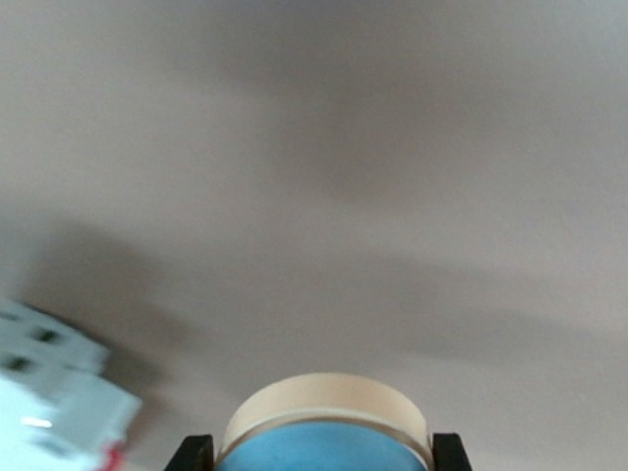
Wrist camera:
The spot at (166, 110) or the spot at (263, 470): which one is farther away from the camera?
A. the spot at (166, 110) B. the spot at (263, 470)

A. the spot at (166, 110)

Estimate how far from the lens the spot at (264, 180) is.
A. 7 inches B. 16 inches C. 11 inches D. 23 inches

A. 7 inches

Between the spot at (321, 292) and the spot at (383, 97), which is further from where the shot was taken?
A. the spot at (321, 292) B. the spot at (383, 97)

A. the spot at (321, 292)

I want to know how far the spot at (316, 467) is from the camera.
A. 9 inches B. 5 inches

B. 5 inches

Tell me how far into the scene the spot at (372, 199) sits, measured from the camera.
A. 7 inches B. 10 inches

A. 7 inches

